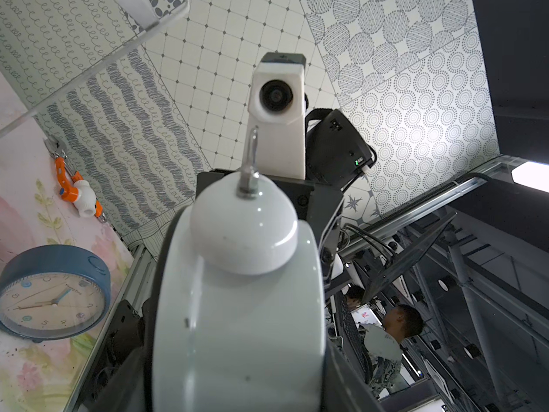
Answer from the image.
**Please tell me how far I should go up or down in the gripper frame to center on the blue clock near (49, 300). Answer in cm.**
down: 17.3

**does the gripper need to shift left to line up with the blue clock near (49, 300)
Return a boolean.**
true

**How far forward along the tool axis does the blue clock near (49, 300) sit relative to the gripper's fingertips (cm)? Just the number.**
20.0

